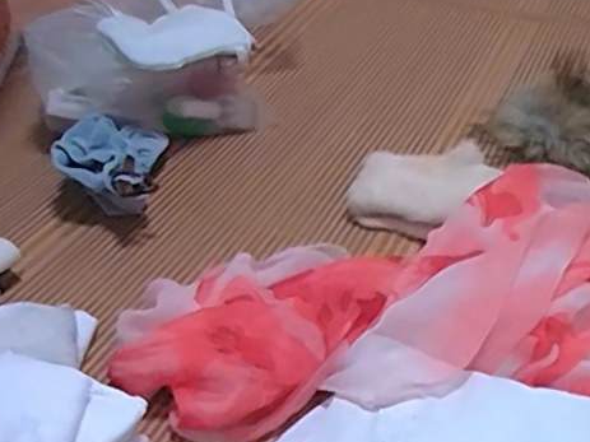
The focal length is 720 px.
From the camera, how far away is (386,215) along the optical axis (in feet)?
1.979

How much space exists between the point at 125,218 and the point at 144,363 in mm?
198

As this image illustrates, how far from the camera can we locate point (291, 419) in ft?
1.484

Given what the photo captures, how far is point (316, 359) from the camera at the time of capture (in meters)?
0.448

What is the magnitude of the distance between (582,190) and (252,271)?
0.876ft

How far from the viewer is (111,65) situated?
627 millimetres

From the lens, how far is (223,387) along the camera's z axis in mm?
431

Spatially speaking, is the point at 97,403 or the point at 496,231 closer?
the point at 97,403

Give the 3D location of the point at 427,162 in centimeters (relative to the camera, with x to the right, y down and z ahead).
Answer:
(11.1, -5.0, 61.0)

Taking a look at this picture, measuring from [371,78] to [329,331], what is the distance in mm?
422

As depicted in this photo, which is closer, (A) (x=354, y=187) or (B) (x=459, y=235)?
(B) (x=459, y=235)

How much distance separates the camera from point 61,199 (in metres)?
0.655

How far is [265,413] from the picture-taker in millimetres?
444

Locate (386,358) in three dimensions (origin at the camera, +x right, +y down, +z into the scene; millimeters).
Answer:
(56, 84, 449)

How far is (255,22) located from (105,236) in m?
0.316

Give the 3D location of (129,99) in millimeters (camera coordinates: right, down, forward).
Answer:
(-156, -114, 668)

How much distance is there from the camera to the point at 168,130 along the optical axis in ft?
2.292

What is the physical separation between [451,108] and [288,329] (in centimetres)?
39.7

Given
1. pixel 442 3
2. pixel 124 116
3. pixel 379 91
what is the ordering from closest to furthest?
pixel 124 116 < pixel 379 91 < pixel 442 3

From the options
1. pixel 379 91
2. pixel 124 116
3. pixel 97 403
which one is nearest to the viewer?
pixel 97 403

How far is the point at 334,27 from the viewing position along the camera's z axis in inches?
34.89

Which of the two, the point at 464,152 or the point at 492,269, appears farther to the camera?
the point at 464,152

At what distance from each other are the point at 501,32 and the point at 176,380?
63.0 cm
